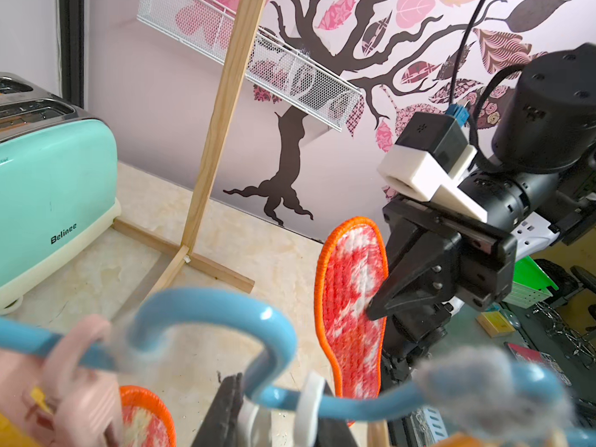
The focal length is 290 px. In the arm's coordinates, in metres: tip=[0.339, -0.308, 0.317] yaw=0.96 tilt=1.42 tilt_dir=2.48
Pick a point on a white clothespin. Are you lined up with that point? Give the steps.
White clothespin: pixel (310, 402)
Spot straight below the gripper: below the image
Error right in the image ≈ 0.005 m
Error up in the image ≈ -0.010 m (measured parallel to the ground, though from here the point appears above the landing spot)
Image right, in the arm's axes = (cos(yaw), sin(yaw)) = (cos(0.96), sin(0.96)) = (0.574, 0.819)
Image up, in the arm's axes = (-sin(yaw), cos(yaw)) = (-0.819, 0.574)
Move = error right × image right + error up × image up = 0.005 × (0.574, 0.819) + (-0.010) × (-0.819, 0.574) = (0.011, -0.002) m
Goal = tip + move = (0.339, -0.308) + (0.011, -0.002) = (0.350, -0.310) m
Distance to move = √(0.011² + (-0.002)²) = 0.011 m
Lined up (within 0.02 m)? 0.011 < 0.02, so yes
